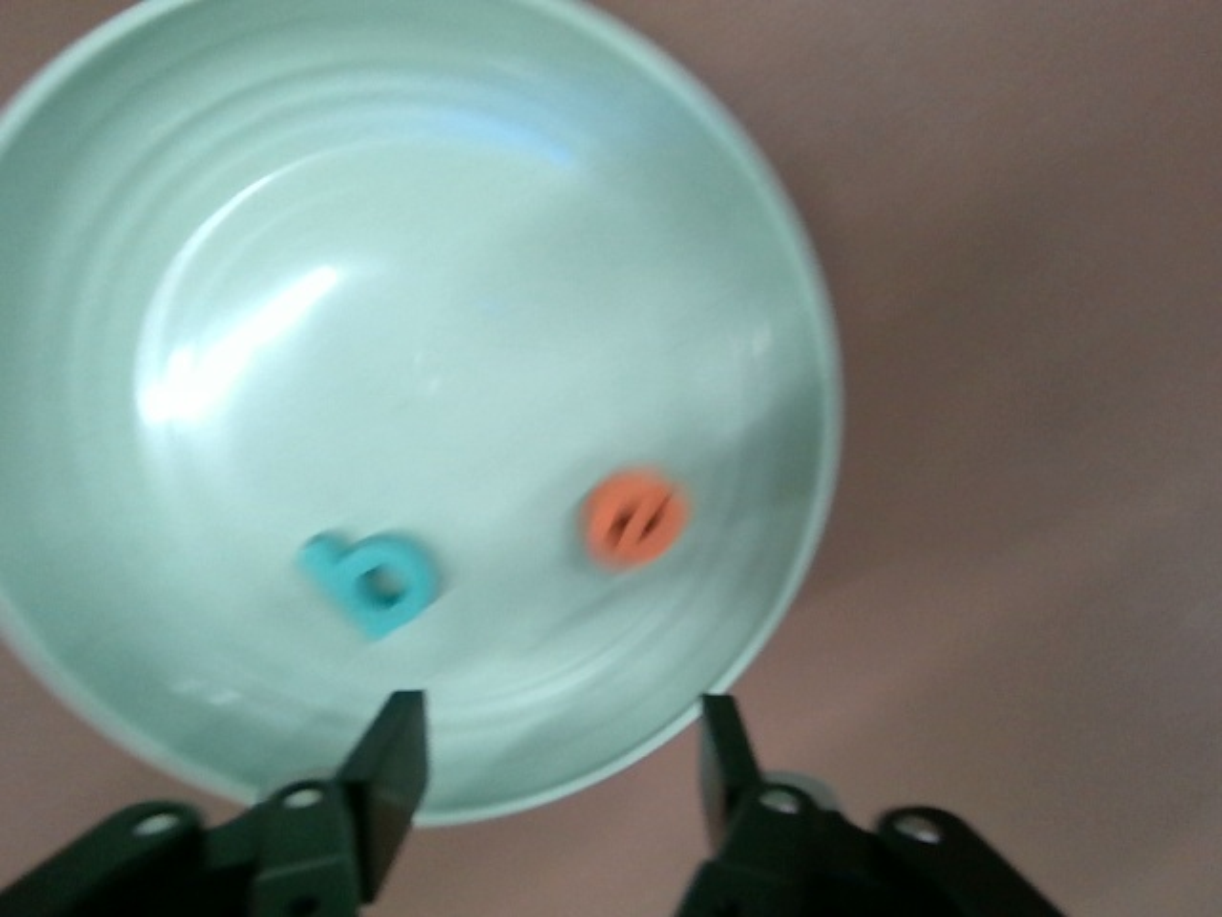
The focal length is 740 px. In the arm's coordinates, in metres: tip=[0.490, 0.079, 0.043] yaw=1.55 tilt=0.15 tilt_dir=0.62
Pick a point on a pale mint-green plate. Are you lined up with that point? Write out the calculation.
Pale mint-green plate: at (358, 268)
Going straight down, the gripper lands at: (561, 645)
Offset right in the image ≈ -0.044 m
Offset up in the image ≈ 0.100 m
Image right, in the arm's axes = (cos(yaw), sin(yaw)) = (cos(1.55), sin(1.55)) = (0.021, 1.000)
Image up, in the arm's axes = (-sin(yaw), cos(yaw)) = (-1.000, 0.021)
Move = offset right · image right + offset up · image up = -0.044 · (0.021, 1.000) + 0.100 · (-1.000, 0.021) = (-0.101, -0.042) m
New position = tip + move = (0.490, 0.079) + (-0.101, -0.042) = (0.389, 0.037) m
Length of the move = √((-0.101)² + (-0.042)²) = 0.109 m
Lined up (within 0.02 m)? 0.109 ≥ 0.02, so no
